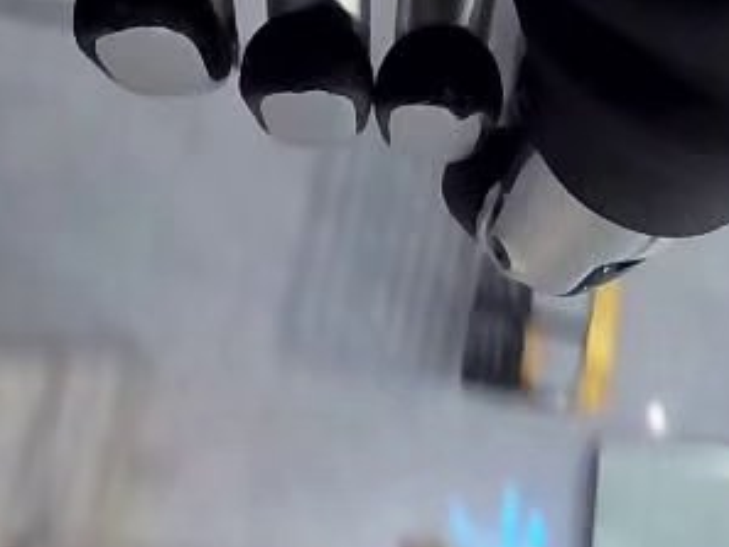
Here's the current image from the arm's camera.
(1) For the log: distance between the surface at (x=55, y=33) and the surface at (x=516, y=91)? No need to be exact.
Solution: Around 60 centimetres.
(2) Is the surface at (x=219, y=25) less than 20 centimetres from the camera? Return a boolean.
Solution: True
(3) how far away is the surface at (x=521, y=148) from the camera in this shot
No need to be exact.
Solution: It's 10 centimetres away.
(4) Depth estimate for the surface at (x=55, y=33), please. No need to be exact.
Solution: Looks like 62 centimetres.
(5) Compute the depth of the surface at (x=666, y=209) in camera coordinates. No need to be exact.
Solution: I'd estimate 8 centimetres.
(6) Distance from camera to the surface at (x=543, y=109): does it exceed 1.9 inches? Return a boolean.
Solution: True
